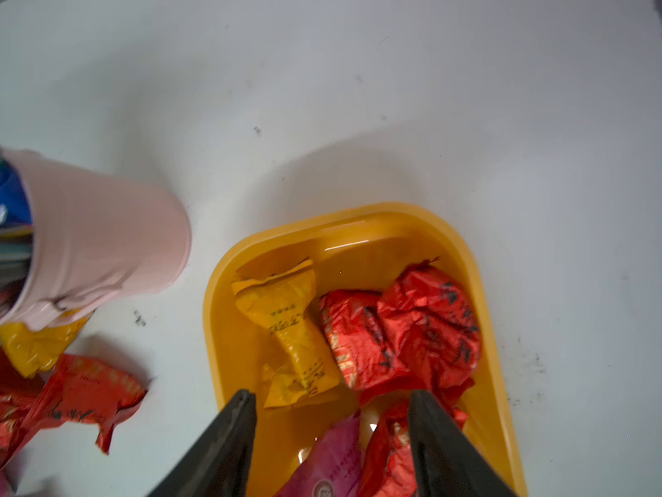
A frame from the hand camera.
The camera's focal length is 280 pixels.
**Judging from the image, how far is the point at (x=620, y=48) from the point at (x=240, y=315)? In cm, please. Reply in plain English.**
As the crow flies, the point at (x=620, y=48) to the point at (x=240, y=315) is 31.7 centimeters.

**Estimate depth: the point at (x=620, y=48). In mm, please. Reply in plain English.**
Along the camera's viewing axis, the point at (x=620, y=48) is 200 millimeters out.

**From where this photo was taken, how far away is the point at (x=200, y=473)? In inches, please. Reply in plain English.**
Along the camera's viewing axis, the point at (x=200, y=473) is 2.6 inches out.

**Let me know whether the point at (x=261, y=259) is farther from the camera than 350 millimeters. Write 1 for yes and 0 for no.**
0

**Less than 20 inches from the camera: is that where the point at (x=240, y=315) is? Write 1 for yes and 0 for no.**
1

